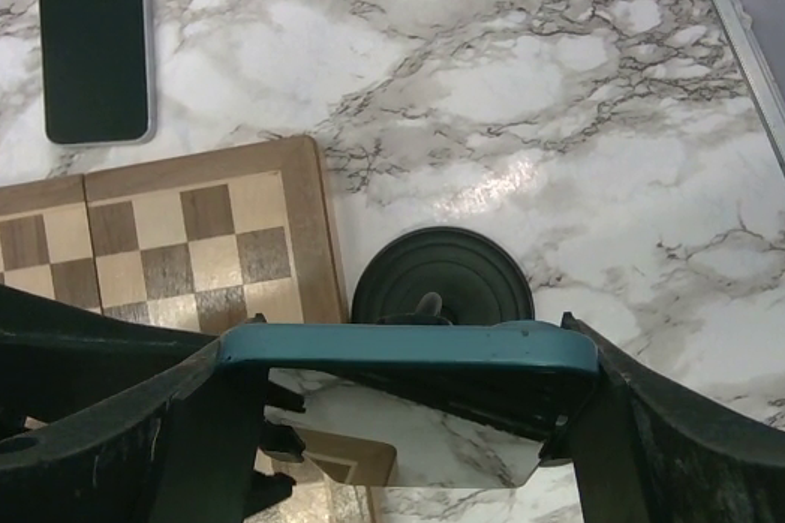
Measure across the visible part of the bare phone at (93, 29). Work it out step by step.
True span ≈ 7.3 cm
Edges: (41, 32), (152, 27)
Span in pixels = √((152 - 41)² + (32 - 27)²) = 111 px
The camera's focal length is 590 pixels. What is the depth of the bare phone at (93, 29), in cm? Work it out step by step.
Depth = focal length × true span / span in pixels = 590 × 7.3 / 111 = 38.8 cm
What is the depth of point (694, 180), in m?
0.367
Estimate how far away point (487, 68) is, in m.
0.372
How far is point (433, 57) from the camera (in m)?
0.374
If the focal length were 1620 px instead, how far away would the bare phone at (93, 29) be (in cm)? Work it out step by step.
Depth = focal length × true span / span in pixels = 1620 × 7.3 / 111 = 106.5 cm
